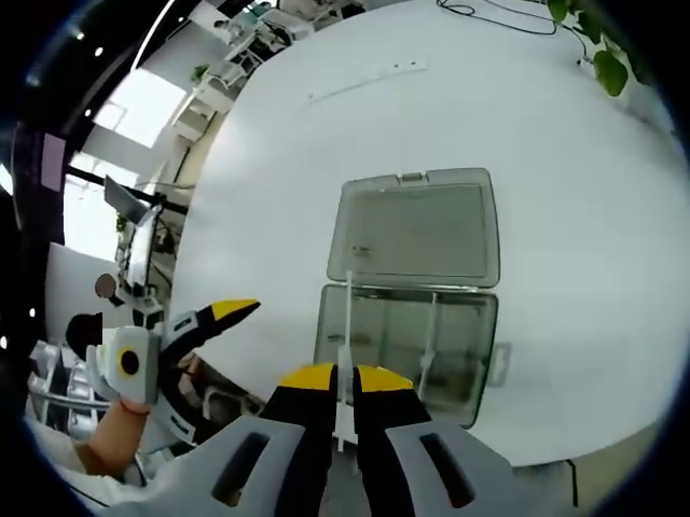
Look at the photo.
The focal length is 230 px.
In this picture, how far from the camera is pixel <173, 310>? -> Approximately 53.6 cm.
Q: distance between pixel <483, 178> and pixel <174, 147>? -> Looks like 526.5 cm.
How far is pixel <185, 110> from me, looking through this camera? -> Looks like 276.3 cm.
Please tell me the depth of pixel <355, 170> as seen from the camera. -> 28.9 cm, roughly.
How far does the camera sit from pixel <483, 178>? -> The camera is 17.6 cm from pixel <483, 178>.
